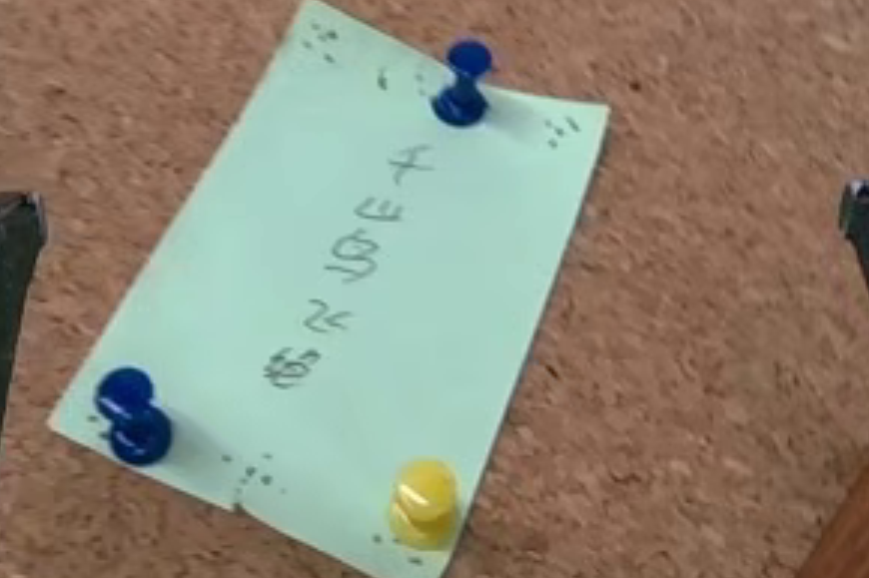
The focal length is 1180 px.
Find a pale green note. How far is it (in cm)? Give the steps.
Position in the image: (343, 297)
Opposite edges: (178, 216), (525, 358)
Size in pixels = sqrt((525 - 178)^2 + (358 - 216)^2) = 375 px
Physical size ≈ 5.1 cm
Distance = focal length * physical size / size in pixels = 1180 * 5.1 / 375 = 16.0 cm
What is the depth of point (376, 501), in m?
0.14
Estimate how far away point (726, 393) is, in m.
0.15
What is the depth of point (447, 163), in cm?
17.3
